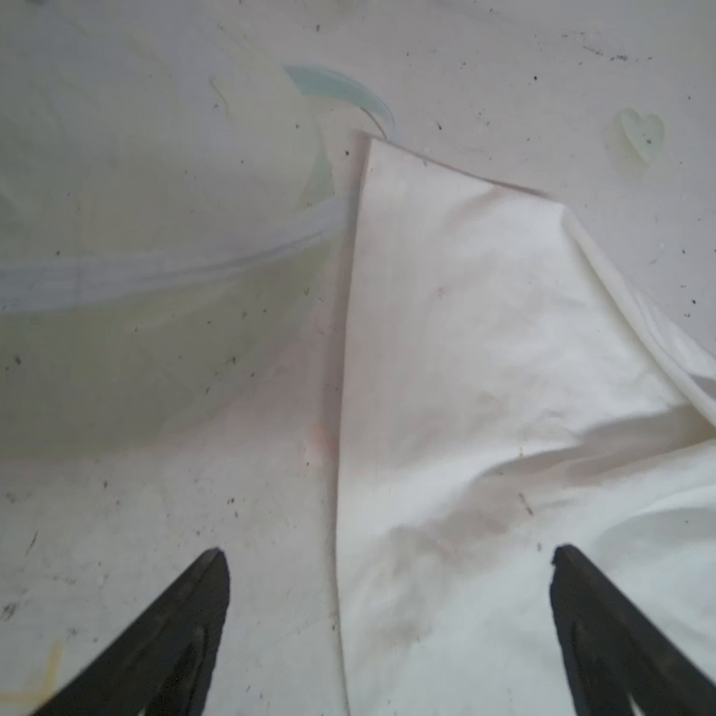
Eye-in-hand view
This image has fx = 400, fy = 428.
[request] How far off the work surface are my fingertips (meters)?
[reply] about 0.077 m
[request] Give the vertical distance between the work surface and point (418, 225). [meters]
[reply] about 0.000 m
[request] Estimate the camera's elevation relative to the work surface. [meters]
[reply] about 0.175 m
